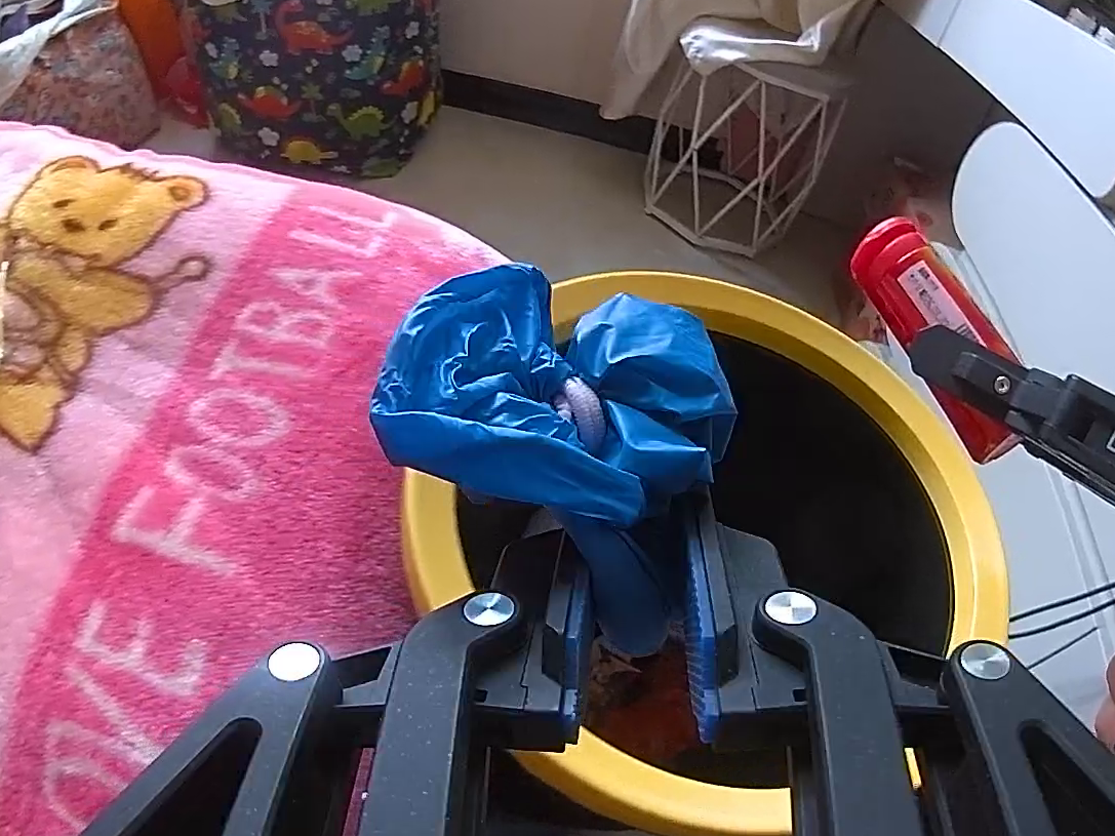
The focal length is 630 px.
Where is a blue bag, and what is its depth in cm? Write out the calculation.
Pixel: (469, 384)
Endpoints: (371, 399), (684, 490)
Size in pixels = √((684 - 371)² + (490 - 399)²) = 326 px
True size ≈ 5.1 cm
Depth = focal length × true size / size in pixels = 630 × 5.1 / 326 = 9.9 cm
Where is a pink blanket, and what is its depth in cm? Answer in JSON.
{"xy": [178, 467], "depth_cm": 20.9}
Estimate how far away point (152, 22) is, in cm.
105.3
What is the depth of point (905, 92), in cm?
126.5
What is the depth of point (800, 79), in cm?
105.5
